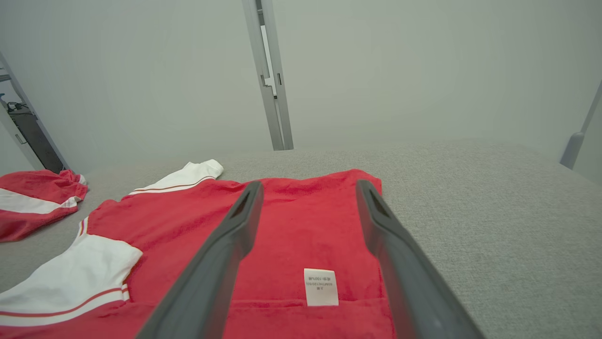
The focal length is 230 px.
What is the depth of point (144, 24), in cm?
70.4
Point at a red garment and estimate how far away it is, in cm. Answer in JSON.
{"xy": [40, 193], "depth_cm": 39.2}
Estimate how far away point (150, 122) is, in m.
0.861
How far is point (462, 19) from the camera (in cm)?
61.0
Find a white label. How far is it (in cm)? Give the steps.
Position in the image: (320, 291)
Opposite edges: (319, 269), (323, 305)
Size in pixels = √((323 - 319)² + (305 - 269)²) = 36 px
Actual size ≈ 3.1 cm
Distance from the camera = focal length × actual size / size in pixels = 230 × 3.1 / 36 = 19.8 cm
